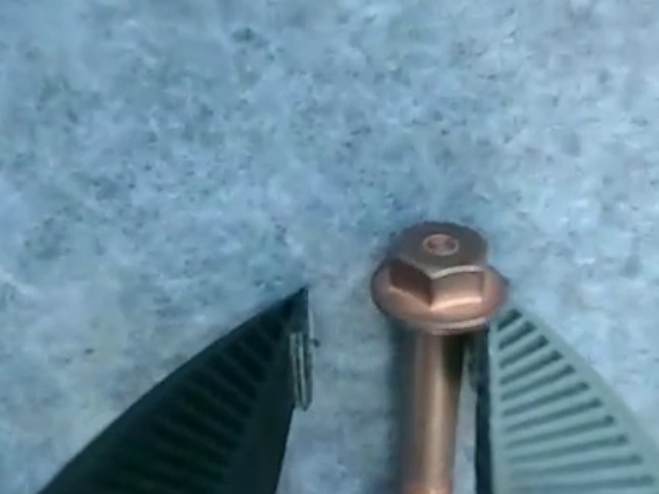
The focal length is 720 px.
Out of the surface at (x=386, y=251) and the surface at (x=523, y=439), the one further from the camera is the surface at (x=386, y=251).
The real-world distance between the surface at (x=527, y=478) and the surface at (x=523, y=439) is approximately 7 millimetres.
Taking depth into account, the surface at (x=612, y=399) and the surface at (x=431, y=389) are 29 millimetres apart.
In this image, the depth of the surface at (x=431, y=389) is roughly 117 millimetres.
The surface at (x=508, y=88) and the surface at (x=386, y=251) sit about 32 millimetres from each other.
